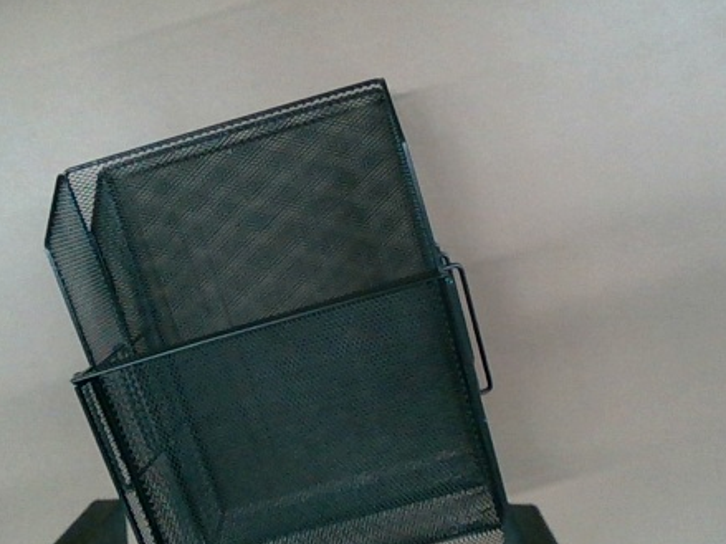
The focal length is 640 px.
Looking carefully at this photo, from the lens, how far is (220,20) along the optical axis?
51.5cm

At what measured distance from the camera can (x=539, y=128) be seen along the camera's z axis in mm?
529

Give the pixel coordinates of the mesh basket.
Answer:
(278, 386)

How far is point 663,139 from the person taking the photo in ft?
1.74

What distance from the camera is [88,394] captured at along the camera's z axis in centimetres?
40.9

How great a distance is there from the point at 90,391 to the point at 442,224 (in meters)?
0.30

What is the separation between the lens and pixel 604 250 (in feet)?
1.78

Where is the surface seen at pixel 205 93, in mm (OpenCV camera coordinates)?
(-128, -145, 523)

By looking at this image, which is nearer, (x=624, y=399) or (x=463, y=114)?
(x=463, y=114)

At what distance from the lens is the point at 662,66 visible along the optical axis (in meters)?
0.52

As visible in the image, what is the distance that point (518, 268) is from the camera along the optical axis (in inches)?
21.50

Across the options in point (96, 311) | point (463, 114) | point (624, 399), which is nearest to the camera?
point (96, 311)

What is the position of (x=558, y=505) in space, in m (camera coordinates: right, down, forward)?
(0.179, 0.214, 0.580)

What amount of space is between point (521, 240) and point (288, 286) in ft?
0.66

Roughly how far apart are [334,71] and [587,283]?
27.7 cm

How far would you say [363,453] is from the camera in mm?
557

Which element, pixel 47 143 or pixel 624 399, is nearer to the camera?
pixel 47 143

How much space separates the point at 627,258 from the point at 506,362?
13.6 centimetres
